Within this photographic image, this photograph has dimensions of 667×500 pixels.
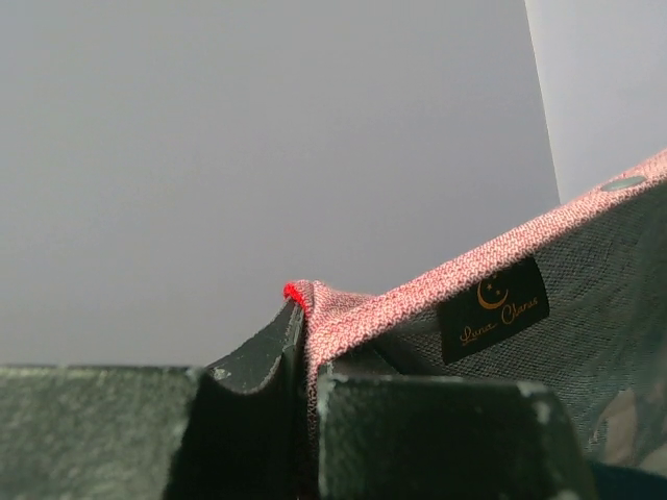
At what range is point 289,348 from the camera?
0.091 metres

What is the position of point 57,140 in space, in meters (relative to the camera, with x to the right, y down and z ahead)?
(-0.366, -0.150, 0.538)

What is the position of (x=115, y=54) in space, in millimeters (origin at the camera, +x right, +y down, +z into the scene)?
(-301, -275, 560)

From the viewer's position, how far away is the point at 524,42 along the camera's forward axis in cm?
82.5

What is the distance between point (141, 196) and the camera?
57.4cm

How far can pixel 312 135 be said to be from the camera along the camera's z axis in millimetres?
662

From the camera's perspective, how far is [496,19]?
79.6 centimetres

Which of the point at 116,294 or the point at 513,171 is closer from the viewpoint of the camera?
the point at 116,294

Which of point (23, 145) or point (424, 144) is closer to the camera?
point (23, 145)

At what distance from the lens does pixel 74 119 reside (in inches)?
21.44

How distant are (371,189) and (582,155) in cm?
45.0

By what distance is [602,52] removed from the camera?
714 millimetres

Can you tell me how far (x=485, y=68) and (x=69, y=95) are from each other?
2.339 ft

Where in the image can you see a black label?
[492,308]

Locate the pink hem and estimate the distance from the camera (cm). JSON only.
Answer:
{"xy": [417, 303], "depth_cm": 10.1}

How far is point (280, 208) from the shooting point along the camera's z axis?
644mm

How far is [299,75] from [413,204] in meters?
0.293

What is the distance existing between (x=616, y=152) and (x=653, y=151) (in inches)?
2.38
